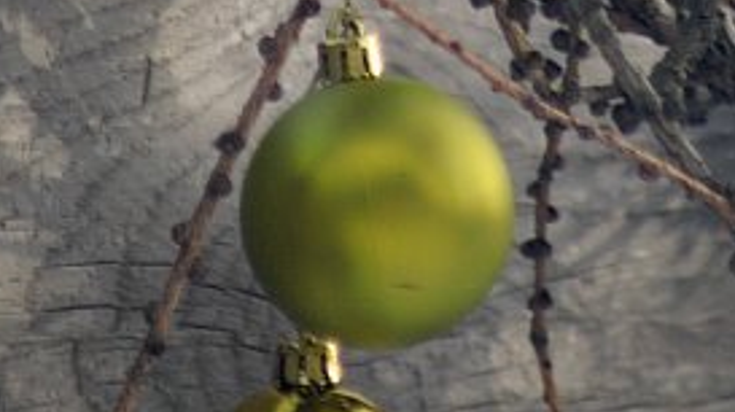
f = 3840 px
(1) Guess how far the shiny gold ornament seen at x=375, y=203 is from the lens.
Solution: Relative to the camera, the shiny gold ornament seen at x=375, y=203 sits at a depth of 0.824 m.
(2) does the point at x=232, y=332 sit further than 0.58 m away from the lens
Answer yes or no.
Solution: yes
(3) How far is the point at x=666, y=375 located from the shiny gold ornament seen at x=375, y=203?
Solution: The distance separating the point at x=666, y=375 and the shiny gold ornament seen at x=375, y=203 is roughly 0.235 m.
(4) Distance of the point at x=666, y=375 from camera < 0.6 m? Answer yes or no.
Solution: no
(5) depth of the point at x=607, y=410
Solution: The point at x=607, y=410 lies at roughly 1.031 m from the camera.
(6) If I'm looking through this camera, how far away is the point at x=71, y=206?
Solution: In this image, the depth of the point at x=71, y=206 is roughly 0.978 m.
